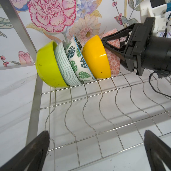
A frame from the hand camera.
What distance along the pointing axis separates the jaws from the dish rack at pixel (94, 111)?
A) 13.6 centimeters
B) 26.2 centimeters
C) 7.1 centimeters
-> A) 13.6 centimeters
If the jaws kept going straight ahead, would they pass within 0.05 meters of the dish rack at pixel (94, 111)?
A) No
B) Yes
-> A) No
